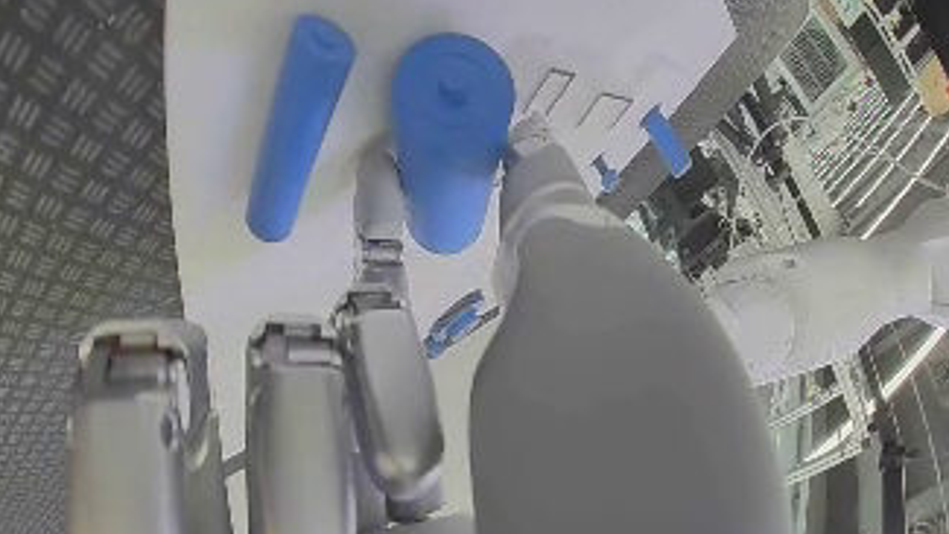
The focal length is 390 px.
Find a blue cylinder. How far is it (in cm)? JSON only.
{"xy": [316, 56], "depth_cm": 7.2}
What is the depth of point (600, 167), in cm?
26.4
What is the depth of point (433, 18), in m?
0.101
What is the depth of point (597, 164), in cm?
26.3
